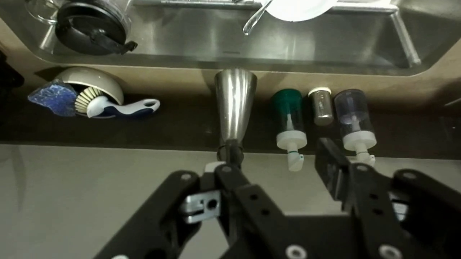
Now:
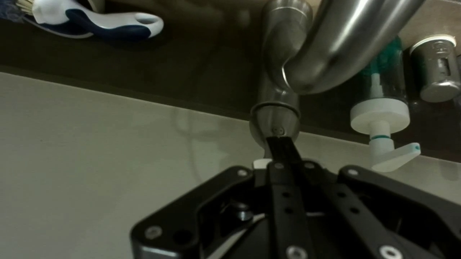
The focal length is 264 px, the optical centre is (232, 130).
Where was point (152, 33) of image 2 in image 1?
[154, 110]
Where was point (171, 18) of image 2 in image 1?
[164, 98]
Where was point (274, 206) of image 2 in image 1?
on the gripper
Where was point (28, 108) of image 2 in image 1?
[84, 166]
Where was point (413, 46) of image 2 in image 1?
[308, 94]
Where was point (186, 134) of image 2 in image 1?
[184, 167]
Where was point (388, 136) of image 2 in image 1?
[296, 150]
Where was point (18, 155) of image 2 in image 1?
[84, 196]
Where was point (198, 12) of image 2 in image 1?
[180, 92]
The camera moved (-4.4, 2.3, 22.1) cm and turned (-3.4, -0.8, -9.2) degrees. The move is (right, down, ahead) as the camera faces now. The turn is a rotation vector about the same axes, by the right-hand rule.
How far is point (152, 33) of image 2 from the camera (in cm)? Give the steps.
Same point in image 1: (154, 110)
Lens distortion: small
Without the rotation = (154, 110) rotated by (3.4, 0.8, 9.2) degrees = (163, 82)
Parallax in y = 82 − 33 = 49 px
Pixels from centre = 82 − 130 = -48 px
Depth = (focal length × move down − pixels from centre × move ahead) / parallax = (264 × 2.3 − (-48) × 22.1) / 49 = (607.2 − (-1060.8)) / 49 = 1668 / 49 = 34.0 cm
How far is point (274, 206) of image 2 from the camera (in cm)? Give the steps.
Same point in image 1: it moves with the camera, so can't triangulate
Estimated depth ≈ 9.1 cm
